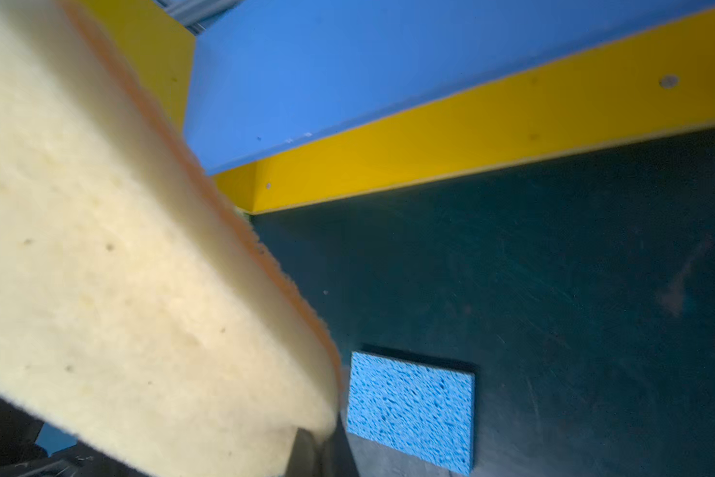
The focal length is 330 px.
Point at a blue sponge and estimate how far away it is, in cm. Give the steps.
Location: (412, 404)
Endpoints: (348, 401), (472, 425)
Apparent size = sqrt((472 - 348)^2 + (425 - 401)^2) = 126 px
Physical size: about 11.8 cm
Depth = focal length * physical size / apparent size = 330 * 11.8 / 126 = 30.9 cm
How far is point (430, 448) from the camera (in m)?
0.291
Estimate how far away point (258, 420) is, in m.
0.085
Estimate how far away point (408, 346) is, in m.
0.336
